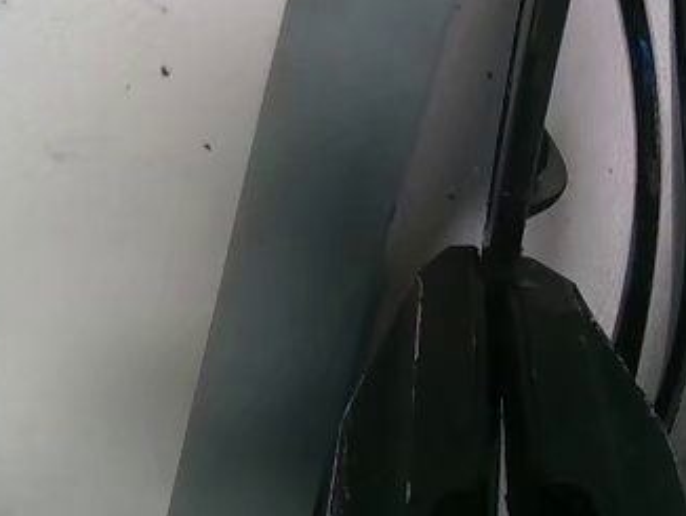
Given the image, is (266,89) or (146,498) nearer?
(266,89)

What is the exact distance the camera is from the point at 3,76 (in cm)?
13.2

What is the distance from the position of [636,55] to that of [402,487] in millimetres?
98

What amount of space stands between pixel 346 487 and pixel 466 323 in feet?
0.093

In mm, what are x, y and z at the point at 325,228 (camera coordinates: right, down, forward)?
(-2, -5, 123)

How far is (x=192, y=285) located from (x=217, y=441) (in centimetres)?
3.0

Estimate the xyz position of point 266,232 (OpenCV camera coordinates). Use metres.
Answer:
(-0.011, -0.004, 0.123)

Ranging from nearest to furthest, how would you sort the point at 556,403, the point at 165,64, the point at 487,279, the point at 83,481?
the point at 556,403 → the point at 487,279 → the point at 165,64 → the point at 83,481

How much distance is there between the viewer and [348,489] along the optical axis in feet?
0.273

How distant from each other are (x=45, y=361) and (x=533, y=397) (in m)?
0.094

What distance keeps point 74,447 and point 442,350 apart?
0.086m

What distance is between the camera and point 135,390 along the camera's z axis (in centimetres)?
15.4

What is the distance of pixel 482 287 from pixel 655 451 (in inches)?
1.45

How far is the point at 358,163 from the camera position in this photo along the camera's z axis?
12.0 centimetres

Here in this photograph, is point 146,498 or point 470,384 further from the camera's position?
point 146,498

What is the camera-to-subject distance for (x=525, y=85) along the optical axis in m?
0.109

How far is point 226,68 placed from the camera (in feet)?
0.451

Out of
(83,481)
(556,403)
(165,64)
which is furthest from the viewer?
(83,481)

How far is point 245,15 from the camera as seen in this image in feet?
0.444

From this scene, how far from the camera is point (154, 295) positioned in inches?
5.85

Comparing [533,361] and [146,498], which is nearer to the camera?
[533,361]

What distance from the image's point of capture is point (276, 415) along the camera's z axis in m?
0.131

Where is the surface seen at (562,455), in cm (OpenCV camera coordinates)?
(2.2, 1.9, 8.1)
